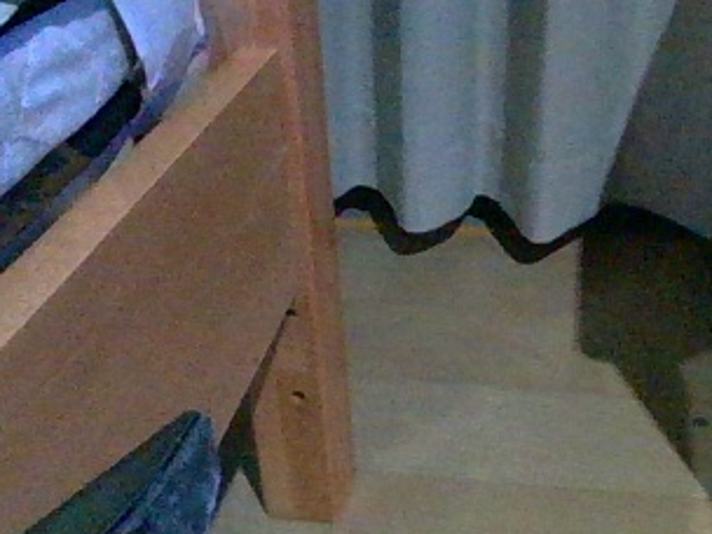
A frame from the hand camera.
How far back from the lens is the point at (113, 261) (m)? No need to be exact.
0.37 m from the camera.
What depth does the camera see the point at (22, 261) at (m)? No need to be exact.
The camera is 0.35 m from the point at (22, 261).
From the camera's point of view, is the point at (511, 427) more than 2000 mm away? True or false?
false
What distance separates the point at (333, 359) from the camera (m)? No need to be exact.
Around 0.68 m.
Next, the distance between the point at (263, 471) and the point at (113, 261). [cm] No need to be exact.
I get 38 cm.
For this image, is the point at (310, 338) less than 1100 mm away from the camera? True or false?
true
